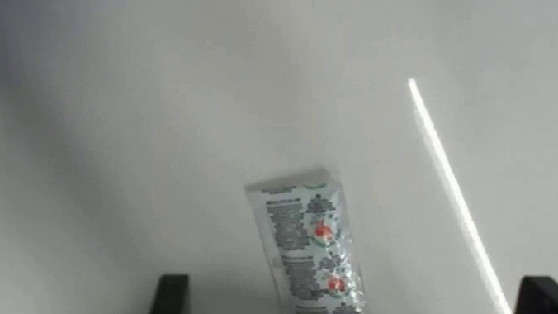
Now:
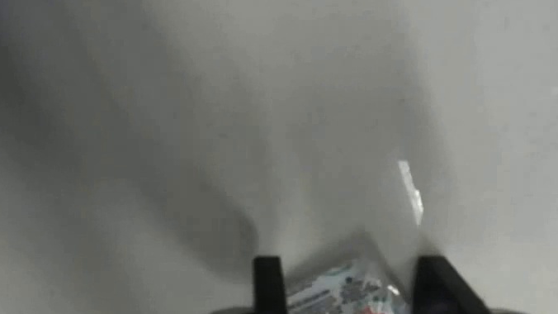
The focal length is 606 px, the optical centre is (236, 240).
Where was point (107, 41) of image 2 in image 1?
[94, 53]
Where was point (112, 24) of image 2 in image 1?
[96, 41]
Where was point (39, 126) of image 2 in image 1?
[56, 116]
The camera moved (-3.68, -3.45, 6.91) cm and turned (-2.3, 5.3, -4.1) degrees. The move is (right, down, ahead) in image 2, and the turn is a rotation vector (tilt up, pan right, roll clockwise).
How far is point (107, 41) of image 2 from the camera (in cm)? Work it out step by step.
In image 1: (94, 53)
Lens distortion: small
Corrected for the turn = (94, 53) rotated by (2.3, -5.3, 4.1) degrees = (46, 9)
Parallax in x = 46 − 107 = -61 px
Pixels from centre = 46 − 236 = -190 px
Depth = (focal length × move right − pixels from centre × move ahead) / parallax = (606 × (-3.68) − (-190) × 6.91) / (-61) = (-2230.08 − (-1312.9)) / (-61) = -917.18 / (-61) = 15.0 cm
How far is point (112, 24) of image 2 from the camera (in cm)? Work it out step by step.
In image 1: (96, 41)
Lens distortion: small
Corrected for the turn = (96, 41) rotated by (2.3, -5.3, 4.1) degrees = (49, -4)
Parallax in x = 49 − 112 = -63 px
Pixels from centre = 49 − 236 = -187 px
Depth = (focal length × move right − pixels from centre × move ahead) / parallax = (606 × (-3.68) − (-187) × 6.91) / (-63) = (-2230.08 − (-1292.17)) / (-63) = -937.91 / (-63) = 14.9 cm
